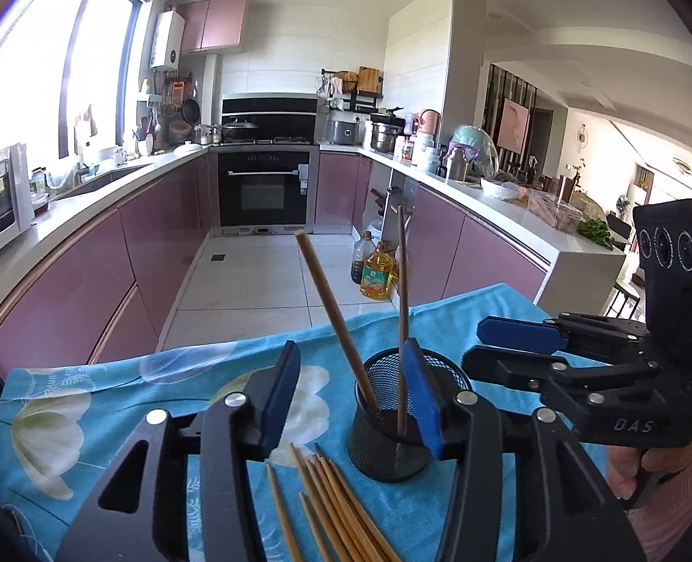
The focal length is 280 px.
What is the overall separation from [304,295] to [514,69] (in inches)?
147.65

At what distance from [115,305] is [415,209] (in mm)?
1369

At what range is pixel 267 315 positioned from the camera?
1.478 m

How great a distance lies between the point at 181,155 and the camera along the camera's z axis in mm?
1406

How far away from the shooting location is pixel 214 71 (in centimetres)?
181.6

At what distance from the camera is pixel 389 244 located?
180.4 cm

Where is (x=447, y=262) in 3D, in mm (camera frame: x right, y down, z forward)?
(416, -77, 1083)

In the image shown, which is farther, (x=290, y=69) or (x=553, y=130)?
(x=553, y=130)

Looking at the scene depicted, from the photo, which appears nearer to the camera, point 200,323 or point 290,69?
point 200,323

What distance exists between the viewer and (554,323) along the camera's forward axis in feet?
0.438

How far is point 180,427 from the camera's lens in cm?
6.7

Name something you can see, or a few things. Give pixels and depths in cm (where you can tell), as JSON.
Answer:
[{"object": "blue flowered cloth", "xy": [101, 390]}, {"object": "oven", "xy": [265, 190], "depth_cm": 213.6}, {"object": "black mesh holder", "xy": [390, 428]}]

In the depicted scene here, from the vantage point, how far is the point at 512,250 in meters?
0.708

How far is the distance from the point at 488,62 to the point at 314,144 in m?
2.515

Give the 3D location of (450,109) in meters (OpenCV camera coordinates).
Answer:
(0.659, -1.087, 1.425)

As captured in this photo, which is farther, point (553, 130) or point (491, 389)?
point (553, 130)

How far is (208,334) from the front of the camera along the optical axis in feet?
4.211

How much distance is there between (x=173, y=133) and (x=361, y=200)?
72.74 inches
